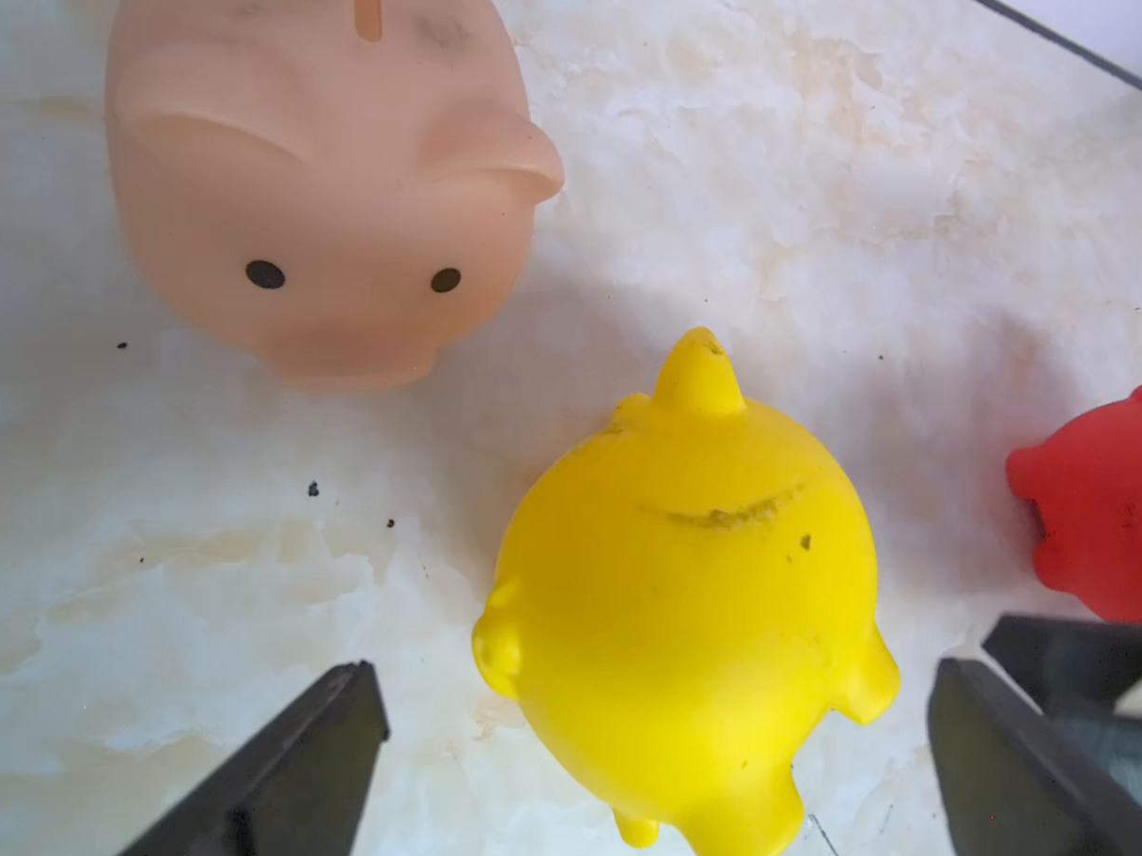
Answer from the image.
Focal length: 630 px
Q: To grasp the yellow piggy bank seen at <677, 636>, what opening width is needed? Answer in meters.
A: Approximately 0.096 meters
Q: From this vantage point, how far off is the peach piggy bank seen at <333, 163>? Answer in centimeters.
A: Approximately 12.4 centimeters
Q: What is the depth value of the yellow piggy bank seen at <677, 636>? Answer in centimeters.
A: Approximately 13.9 centimeters
